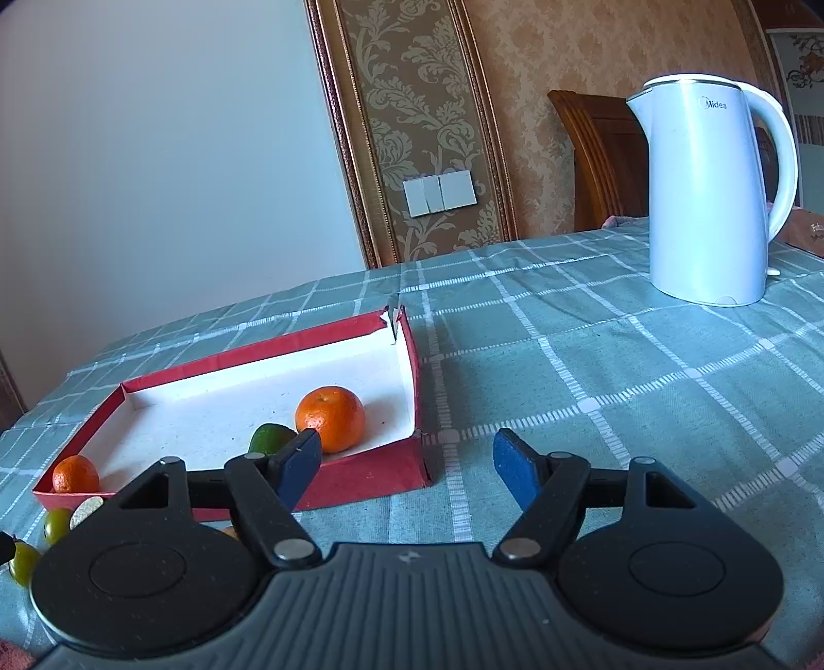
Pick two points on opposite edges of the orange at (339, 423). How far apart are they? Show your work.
True span ≈ 4.5 cm
Endpoints: (306, 394), (360, 442)
Span in pixels = √((360 - 306)² + (442 - 394)²) = 72 px
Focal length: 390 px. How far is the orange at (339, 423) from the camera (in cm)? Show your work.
Distance from the camera = focal length × true span / span in pixels = 390 × 4.5 / 72 = 24.4 cm
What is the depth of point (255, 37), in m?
0.667
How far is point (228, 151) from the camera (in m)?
0.771
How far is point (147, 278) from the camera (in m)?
0.824
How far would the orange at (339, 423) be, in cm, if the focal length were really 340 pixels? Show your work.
Distance from the camera = focal length × true span / span in pixels = 340 × 4.5 / 72 = 21.2 cm
